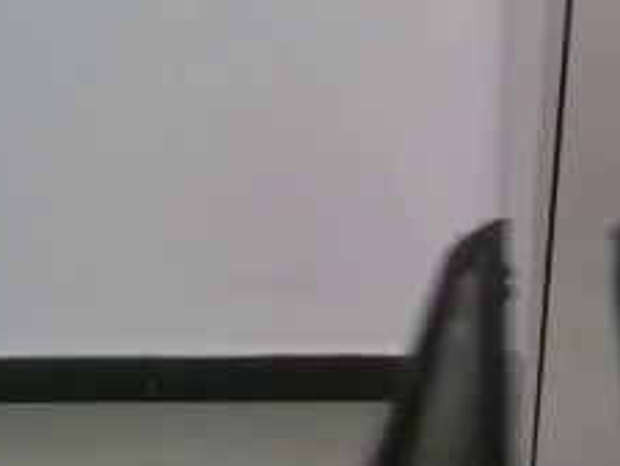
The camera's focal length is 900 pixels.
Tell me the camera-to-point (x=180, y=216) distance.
Approximately 77.7 centimetres
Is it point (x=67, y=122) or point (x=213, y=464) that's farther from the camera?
Point (x=213, y=464)
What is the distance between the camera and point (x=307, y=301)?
Approximately 82.4 centimetres
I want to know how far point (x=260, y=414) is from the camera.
Approximately 89.1 centimetres
